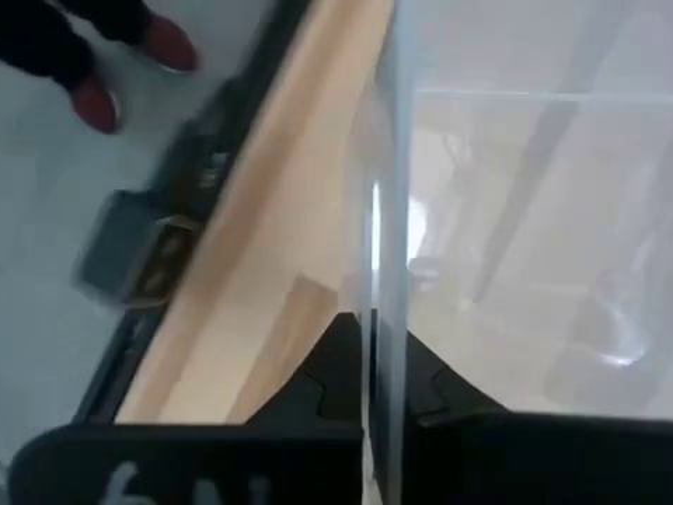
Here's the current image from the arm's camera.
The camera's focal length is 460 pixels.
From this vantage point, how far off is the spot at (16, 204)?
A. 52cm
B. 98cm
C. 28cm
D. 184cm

B.

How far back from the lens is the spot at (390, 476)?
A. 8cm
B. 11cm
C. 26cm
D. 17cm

A.

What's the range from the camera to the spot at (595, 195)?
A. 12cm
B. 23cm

B.

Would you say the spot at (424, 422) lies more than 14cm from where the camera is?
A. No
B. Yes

A.

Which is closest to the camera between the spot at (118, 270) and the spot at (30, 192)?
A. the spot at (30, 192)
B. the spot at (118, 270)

B.

